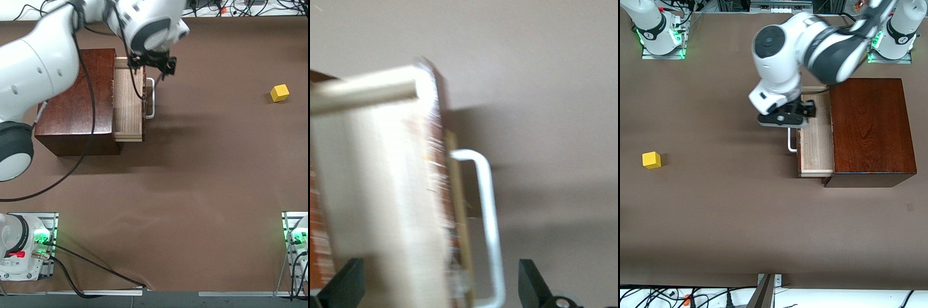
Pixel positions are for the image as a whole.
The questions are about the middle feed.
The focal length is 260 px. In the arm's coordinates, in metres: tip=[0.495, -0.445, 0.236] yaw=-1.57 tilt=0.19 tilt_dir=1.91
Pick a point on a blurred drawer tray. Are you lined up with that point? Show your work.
Blurred drawer tray: pixel (374, 203)
Spot straight below the gripper: (463, 219)
Error right in the image ~ -0.110 m
Error up in the image ~ -0.001 m
Image right, in the arm's axes = (cos(yaw), sin(yaw)) = (cos(-1.57), sin(-1.57)) = (0.001, -1.000)
Image up, in the arm's axes = (-sin(yaw), cos(yaw)) = (1.000, 0.001)
Move = error right * image right + error up * image up = -0.110 * (0.001, -1.000) + (-0.001) * (1.000, 0.001) = (-0.001, 0.110) m
Target = tip + move = (0.495, -0.445) + (-0.001, 0.110) = (0.494, -0.335) m
Length of the move = sqrt((-0.001)**2 + 0.110**2) = 0.110 m
Lined up (within 0.02 m)? 0.110 >= 0.02, so no
